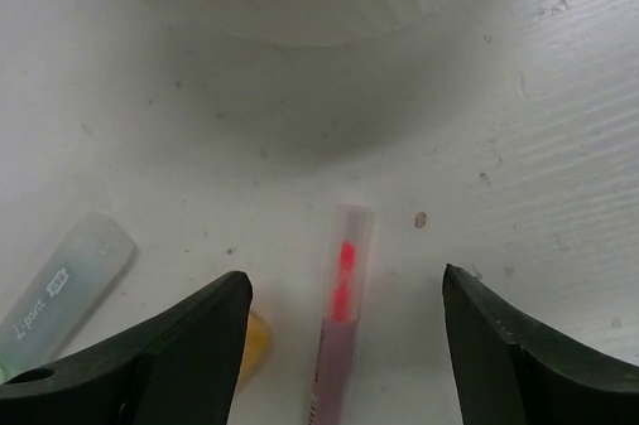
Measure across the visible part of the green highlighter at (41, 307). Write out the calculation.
Real size ≈ 2.4 cm
Edges: (23, 293), (72, 332)
Apparent size = √((72 - 23)² + (332 - 293)²) = 63 px
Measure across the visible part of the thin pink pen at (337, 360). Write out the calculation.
Real size ≈ 1.3 cm
Edges: (315, 357), (352, 363)
Apparent size = √((352 - 315)² + (363 - 357)²) = 37 px
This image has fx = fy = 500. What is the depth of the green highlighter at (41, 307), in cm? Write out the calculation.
Depth = focal length · real size / apparent size = 500 · 2.4 / 63 = 19.0 cm
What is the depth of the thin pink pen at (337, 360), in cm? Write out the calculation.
Depth = focal length · real size / apparent size = 500 · 1.3 / 37 = 17.6 cm
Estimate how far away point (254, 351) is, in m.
0.170
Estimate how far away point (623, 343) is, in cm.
15.5
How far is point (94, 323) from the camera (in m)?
0.198
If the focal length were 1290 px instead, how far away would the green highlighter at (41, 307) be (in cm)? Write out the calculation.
Depth = focal length · real size / apparent size = 1290 · 2.4 / 63 = 49.1 cm
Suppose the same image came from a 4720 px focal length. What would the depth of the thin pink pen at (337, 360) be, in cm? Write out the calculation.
Depth = focal length · real size / apparent size = 4720 · 1.3 / 37 = 165.8 cm
